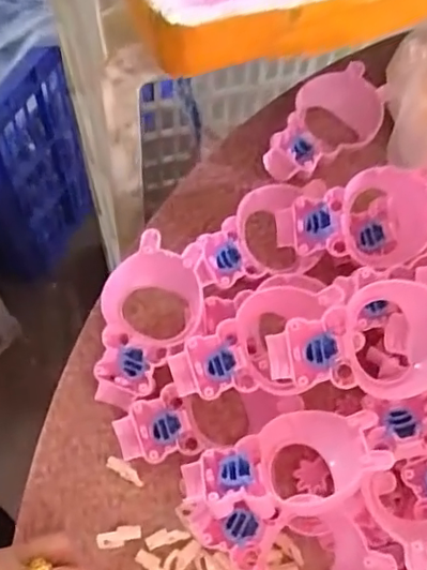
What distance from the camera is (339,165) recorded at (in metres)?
0.446

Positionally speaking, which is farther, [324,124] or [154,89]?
[154,89]

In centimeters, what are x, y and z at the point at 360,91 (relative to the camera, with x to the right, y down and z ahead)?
(10.3, -13.4, 44.7)

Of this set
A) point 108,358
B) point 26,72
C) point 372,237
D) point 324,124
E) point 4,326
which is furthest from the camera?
point 4,326

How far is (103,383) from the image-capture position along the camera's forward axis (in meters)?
0.350

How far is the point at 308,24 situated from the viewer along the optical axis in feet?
1.060

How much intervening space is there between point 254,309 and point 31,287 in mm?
919

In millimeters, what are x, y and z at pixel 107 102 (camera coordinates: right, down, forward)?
(-63, -106, 370)

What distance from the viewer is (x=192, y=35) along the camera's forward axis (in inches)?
11.94

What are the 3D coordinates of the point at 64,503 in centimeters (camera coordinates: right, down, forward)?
(-8.4, 12.3, 32.9)

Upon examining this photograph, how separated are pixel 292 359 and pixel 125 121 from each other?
0.182 m

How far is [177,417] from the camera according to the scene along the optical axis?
1.127ft

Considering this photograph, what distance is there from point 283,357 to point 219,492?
7.8 cm

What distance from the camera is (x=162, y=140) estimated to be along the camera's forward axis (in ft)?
3.491

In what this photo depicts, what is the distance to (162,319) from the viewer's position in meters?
0.388

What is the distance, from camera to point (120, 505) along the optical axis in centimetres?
33.2

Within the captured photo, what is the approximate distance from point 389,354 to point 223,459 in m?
0.114

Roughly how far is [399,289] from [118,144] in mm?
204

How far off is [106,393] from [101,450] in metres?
0.033

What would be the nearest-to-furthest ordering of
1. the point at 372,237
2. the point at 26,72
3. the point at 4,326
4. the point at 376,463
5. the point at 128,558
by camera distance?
the point at 376,463 → the point at 128,558 → the point at 372,237 → the point at 26,72 → the point at 4,326

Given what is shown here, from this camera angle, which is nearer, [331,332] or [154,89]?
[331,332]

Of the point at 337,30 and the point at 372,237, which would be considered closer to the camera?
the point at 337,30

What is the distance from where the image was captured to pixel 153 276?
1.210 ft
